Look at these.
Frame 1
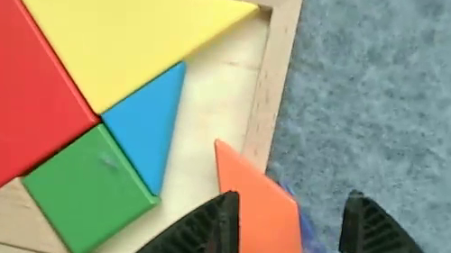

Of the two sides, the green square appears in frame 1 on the left.
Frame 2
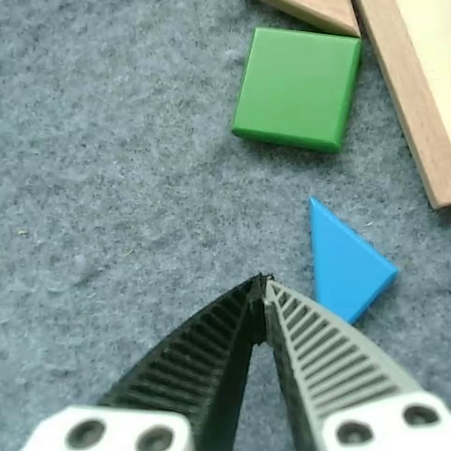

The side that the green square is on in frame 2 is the right.
